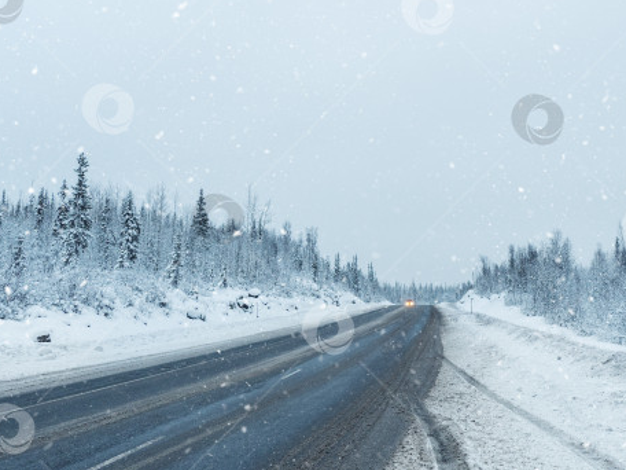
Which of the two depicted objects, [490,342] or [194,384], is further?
[490,342]

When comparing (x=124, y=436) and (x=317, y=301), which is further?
(x=317, y=301)

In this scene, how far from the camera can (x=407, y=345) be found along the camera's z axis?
72.5 feet

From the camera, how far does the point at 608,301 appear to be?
85.1 ft

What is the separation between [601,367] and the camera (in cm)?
1187

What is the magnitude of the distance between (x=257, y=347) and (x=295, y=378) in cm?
879

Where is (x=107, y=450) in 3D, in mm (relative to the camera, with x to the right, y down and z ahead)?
(-2600, 2822, 7334)

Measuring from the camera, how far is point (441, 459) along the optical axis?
664cm

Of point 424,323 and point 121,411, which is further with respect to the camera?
point 424,323

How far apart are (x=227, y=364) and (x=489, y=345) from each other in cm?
1143

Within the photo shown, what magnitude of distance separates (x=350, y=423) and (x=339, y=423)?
18 cm

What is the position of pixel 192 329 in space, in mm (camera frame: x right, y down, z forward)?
(-6191, 5114, 29478)

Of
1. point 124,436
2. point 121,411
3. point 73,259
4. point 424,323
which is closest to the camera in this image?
point 124,436

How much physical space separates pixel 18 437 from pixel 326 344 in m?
15.9

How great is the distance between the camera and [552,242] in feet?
235

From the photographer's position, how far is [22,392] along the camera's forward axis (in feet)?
39.5

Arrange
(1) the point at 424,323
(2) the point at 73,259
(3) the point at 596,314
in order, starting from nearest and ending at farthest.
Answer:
(3) the point at 596,314
(2) the point at 73,259
(1) the point at 424,323

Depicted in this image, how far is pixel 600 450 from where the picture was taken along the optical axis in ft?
22.1

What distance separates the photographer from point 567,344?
1603cm

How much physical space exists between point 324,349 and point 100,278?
13320 mm

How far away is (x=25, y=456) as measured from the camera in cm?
713

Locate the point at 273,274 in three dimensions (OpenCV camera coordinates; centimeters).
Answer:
(-516, 584, 7783)

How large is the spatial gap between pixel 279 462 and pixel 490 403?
5.42 m
